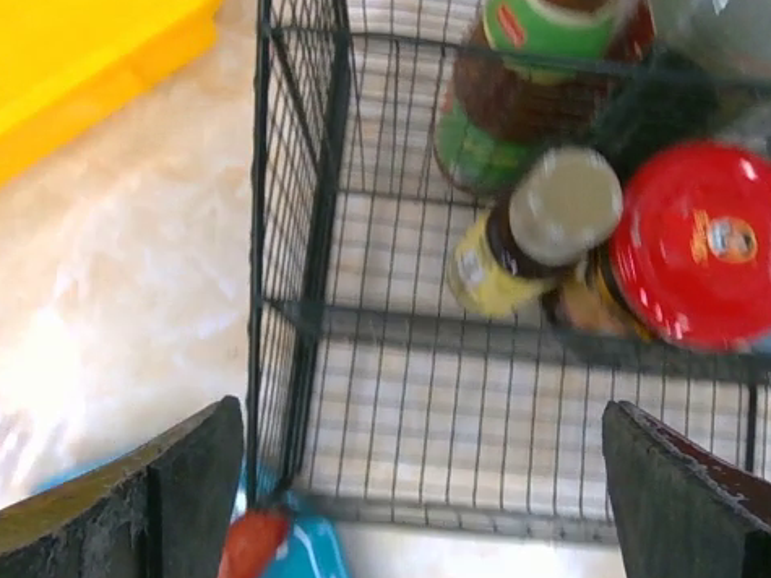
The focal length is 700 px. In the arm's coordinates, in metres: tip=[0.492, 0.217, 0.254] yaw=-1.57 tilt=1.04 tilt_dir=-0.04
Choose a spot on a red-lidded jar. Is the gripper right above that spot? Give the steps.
Red-lidded jar: pixel (711, 244)
Where the gripper would land: (401, 429)
Gap right in the picture ≈ 0.094 m
Gap up in the picture ≈ 0.056 m
Picture right, in the arm's axes = (cos(yaw), sin(yaw)) = (cos(-1.57), sin(-1.57)) = (0.001, -1.000)
Picture up, in the arm's axes = (-sin(yaw), cos(yaw)) = (1.000, 0.001)
Move = gap right · picture right + gap up · picture up = 0.094 · (0.001, -1.000) + 0.056 · (1.000, 0.001) = (0.056, -0.094) m
Target = tip + move = (0.492, 0.217) + (0.056, -0.094) = (0.548, 0.123) m
Length of the move = √(0.056² + (-0.094)²) = 0.109 m
Lined up (within 0.02 m)? 0.109 ≥ 0.02, so no
